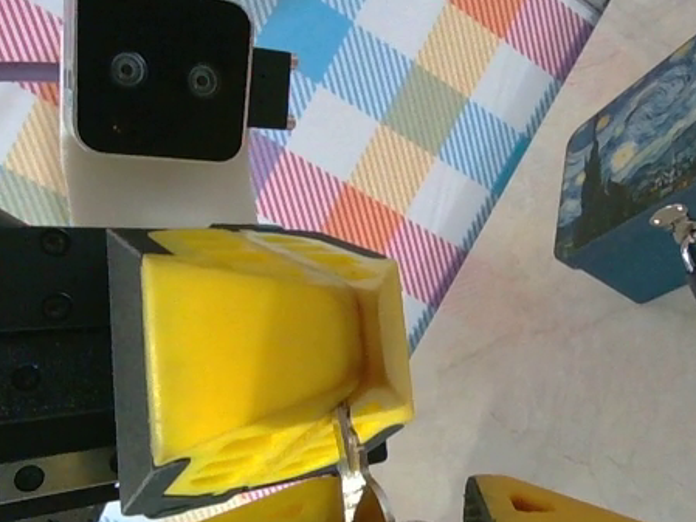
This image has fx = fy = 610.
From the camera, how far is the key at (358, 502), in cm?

9.5 cm.

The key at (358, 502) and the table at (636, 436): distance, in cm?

32.7 cm.

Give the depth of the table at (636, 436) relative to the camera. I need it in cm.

36.1 cm.

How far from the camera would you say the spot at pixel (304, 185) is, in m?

0.776 m.

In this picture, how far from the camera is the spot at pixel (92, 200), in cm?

16.8 cm.

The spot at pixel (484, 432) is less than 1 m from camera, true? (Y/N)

Y.

